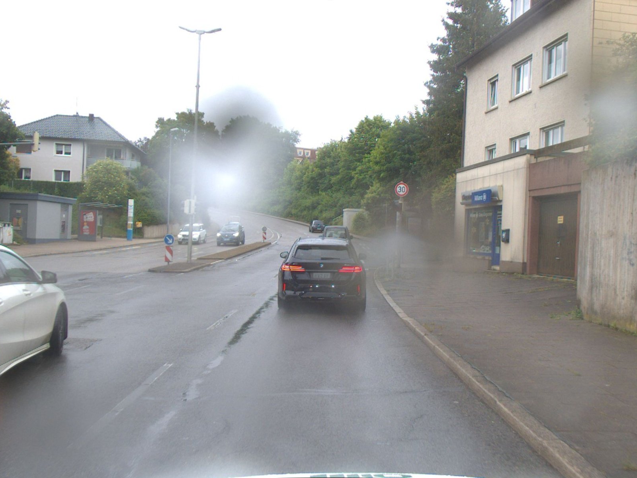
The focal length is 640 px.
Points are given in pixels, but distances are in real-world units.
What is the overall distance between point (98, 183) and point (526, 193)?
49353 millimetres

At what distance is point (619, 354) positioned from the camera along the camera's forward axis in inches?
305

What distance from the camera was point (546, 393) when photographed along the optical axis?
19.3 feet

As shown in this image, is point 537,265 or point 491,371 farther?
point 537,265

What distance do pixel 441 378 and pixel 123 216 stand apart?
187 ft

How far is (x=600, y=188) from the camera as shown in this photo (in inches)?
451

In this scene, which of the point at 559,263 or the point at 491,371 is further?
the point at 559,263

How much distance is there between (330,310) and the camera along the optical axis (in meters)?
12.6

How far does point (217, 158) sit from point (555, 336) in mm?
72571

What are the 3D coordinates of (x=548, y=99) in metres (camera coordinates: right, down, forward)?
(8.20, -4.75, 22.81)

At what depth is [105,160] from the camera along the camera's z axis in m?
61.0

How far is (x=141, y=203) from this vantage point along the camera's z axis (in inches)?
2418

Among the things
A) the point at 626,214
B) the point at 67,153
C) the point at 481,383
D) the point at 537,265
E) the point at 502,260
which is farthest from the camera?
the point at 67,153

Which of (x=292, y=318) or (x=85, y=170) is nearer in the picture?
(x=292, y=318)

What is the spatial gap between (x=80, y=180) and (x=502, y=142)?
48.3 m

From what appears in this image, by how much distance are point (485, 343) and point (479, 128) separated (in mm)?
22056

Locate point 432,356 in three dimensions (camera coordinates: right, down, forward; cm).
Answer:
(143, 142, 811)

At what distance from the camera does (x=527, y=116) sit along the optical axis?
2443 centimetres

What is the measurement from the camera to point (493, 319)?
11418 mm

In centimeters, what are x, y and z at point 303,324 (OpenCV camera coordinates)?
(-28, 158, 1254)

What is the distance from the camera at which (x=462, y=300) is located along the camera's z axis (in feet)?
48.7

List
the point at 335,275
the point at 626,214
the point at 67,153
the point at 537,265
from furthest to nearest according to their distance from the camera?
the point at 67,153 → the point at 537,265 → the point at 335,275 → the point at 626,214

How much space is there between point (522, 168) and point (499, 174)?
175 centimetres
